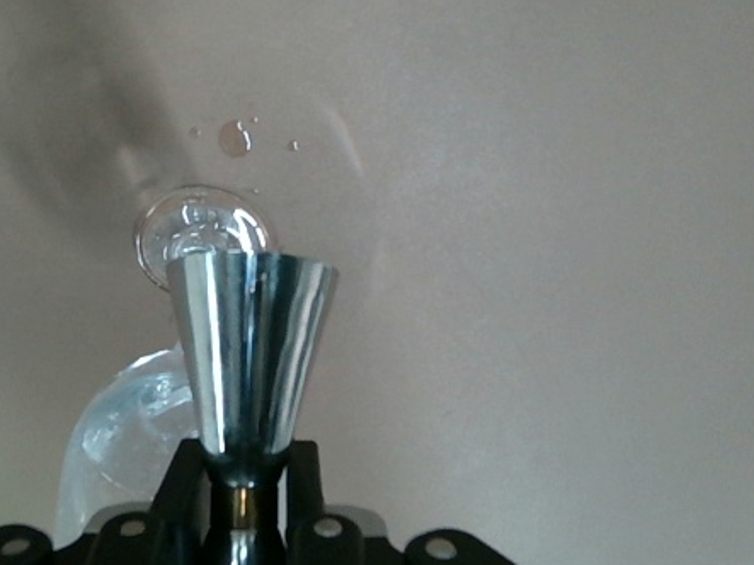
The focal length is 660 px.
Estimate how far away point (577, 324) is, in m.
0.387
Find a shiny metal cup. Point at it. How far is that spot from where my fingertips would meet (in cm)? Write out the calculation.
Where the fingertips would meet: pixel (246, 505), depth ≈ 16.4 cm
Shiny metal cup: pixel (251, 312), depth ≈ 14.3 cm
Forward = object depth - fingertip depth = 14.3 - 16.4 = -2.1 cm
Right of the fingertips ≈ 0.2 cm
Down from the fingertips ≈ -5.0 cm
Total distance = √(forward² + right² + down²) = √((-2.1)² + 0.2² + (-5.0)²) = 5.4 cm
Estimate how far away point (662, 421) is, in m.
0.441
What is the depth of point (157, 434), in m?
0.236
